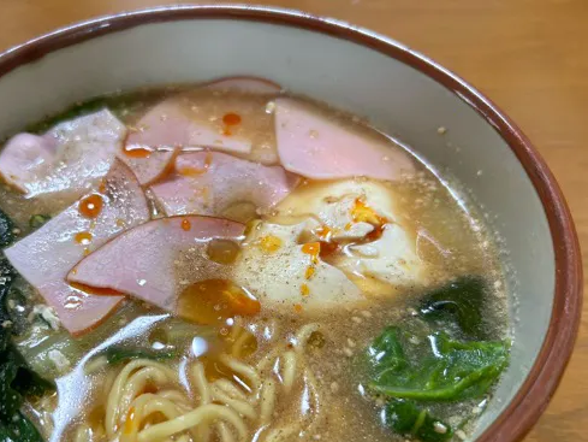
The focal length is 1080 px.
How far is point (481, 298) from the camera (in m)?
0.28
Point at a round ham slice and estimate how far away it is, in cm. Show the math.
Pixel: (155, 258)
Edge pixels: (70, 282), (243, 230)
Size in the image = sqrt((243 - 70)^2 + (282 - 230)^2) = 181 px
Physical size: about 4.8 cm
Depth = focal length * physical size / size in the image = 1080 * 4.8 / 181 = 28.6 cm
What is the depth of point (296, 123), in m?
0.33
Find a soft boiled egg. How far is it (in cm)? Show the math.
Pixel: (331, 247)
Edge pixels: (237, 269), (413, 230)
Size in the image = sqrt((413 - 237)^2 + (269 - 230)^2) = 180 px
Physical size: about 4.8 cm
Depth = focal length * physical size / size in the image = 1080 * 4.8 / 180 = 28.8 cm
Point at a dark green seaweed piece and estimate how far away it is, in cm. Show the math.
Pixel: (434, 367)
Edge pixels: (369, 367), (505, 366)
Size in the image = sqrt((505 - 369)^2 + (367 - 366)^2) = 136 px
Physical size: about 3.3 cm
Depth = focal length * physical size / size in the image = 1080 * 3.3 / 136 = 26.2 cm
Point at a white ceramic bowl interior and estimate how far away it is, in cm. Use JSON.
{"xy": [203, 62], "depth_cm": 33.1}
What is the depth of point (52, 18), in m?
0.40
